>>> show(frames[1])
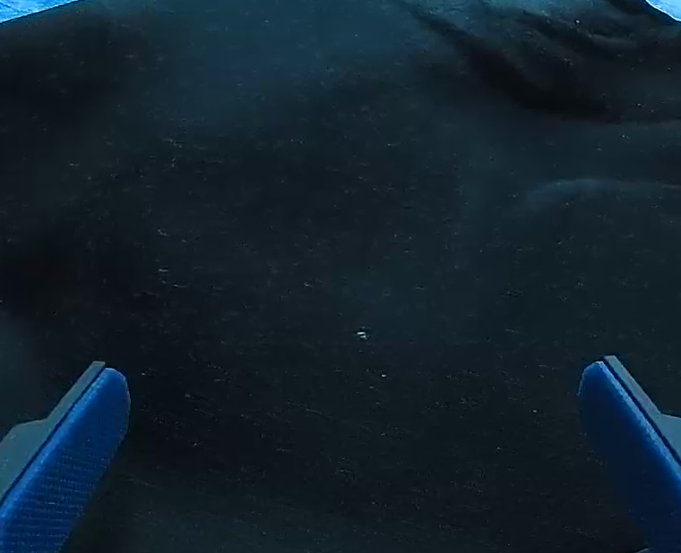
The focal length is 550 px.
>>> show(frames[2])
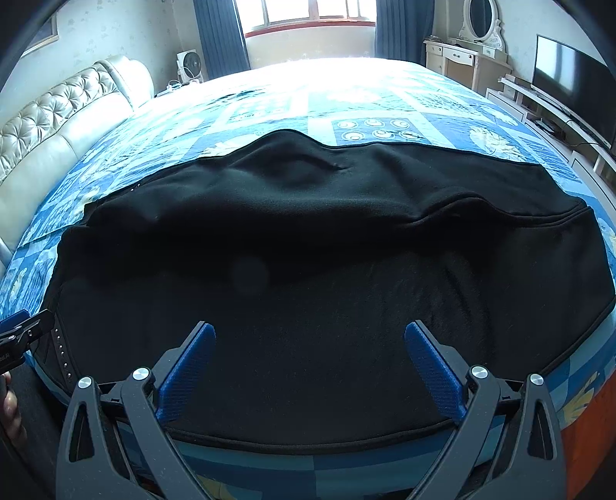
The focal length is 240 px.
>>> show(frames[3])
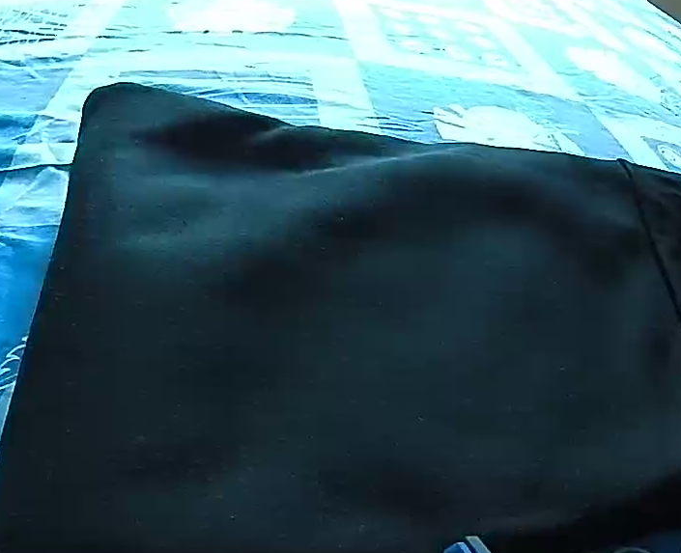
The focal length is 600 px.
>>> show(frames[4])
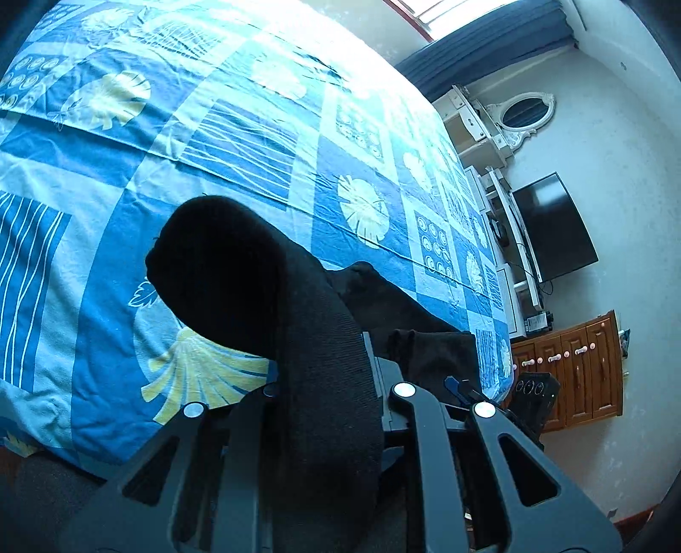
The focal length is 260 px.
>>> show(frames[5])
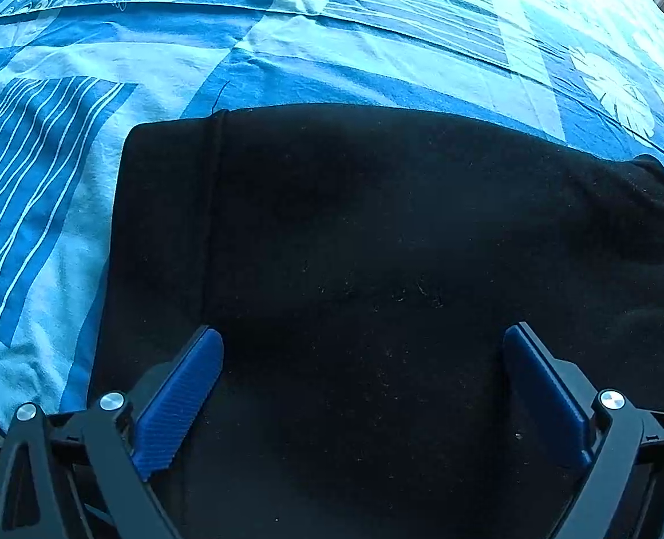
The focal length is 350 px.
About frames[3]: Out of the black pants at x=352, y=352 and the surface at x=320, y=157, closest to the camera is the black pants at x=352, y=352.
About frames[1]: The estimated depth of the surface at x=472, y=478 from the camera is 122 millimetres.
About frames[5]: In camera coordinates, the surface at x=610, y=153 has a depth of 188 millimetres.
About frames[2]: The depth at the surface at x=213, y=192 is 197 millimetres.
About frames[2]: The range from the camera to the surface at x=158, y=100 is 1061 millimetres.
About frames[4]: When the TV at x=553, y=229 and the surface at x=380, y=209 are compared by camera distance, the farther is the TV at x=553, y=229.
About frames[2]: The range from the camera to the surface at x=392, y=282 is 158 millimetres.
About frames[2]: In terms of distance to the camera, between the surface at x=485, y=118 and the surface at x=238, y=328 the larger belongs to the surface at x=485, y=118.
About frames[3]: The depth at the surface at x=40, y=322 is 167 millimetres.
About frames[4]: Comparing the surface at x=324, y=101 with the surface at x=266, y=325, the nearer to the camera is the surface at x=266, y=325.
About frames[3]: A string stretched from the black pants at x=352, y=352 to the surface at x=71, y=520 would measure 96 millimetres.
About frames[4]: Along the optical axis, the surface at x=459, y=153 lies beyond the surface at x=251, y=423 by 2016 millimetres.
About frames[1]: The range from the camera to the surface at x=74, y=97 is 143 millimetres.
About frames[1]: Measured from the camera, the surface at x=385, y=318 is 134 millimetres away.
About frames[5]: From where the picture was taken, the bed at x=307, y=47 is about 182 millimetres away.
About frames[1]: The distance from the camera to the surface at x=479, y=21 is 180 millimetres.
